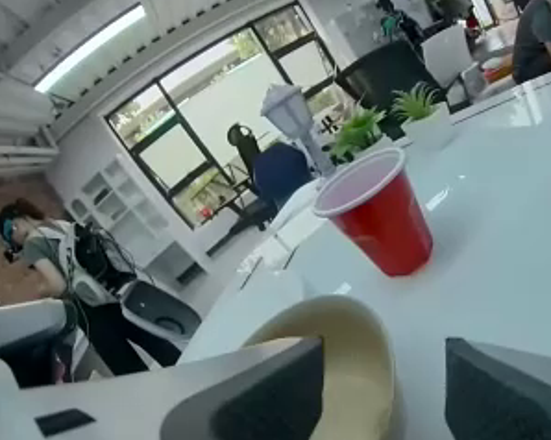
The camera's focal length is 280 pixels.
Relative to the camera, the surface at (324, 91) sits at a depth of 448.6 cm.
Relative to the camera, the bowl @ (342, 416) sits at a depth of 13.7 cm.
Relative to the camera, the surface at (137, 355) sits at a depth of 154.9 cm.
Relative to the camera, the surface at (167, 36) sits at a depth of 370.0 cm.
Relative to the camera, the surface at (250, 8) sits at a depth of 387.2 cm.
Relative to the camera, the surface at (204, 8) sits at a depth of 357.2 cm.
